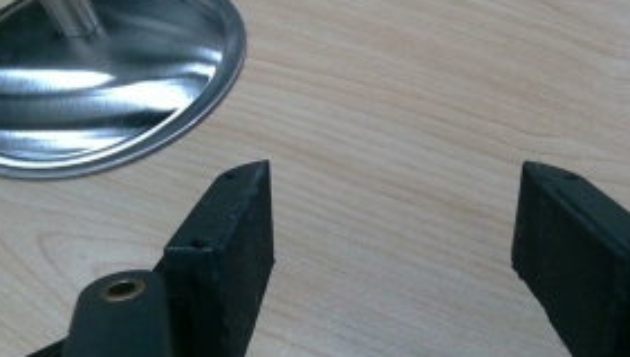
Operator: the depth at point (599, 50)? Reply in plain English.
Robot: The estimated depth of point (599, 50) from the camera is 8.9 inches.
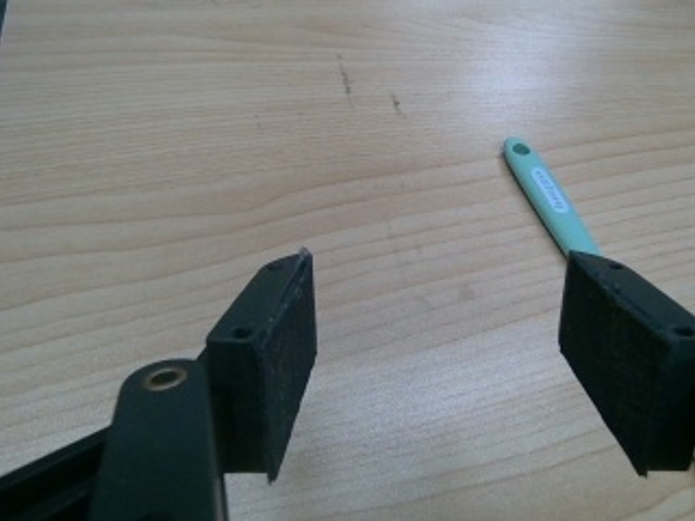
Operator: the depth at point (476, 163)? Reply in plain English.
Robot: The estimated depth of point (476, 163) from the camera is 8.0 inches.
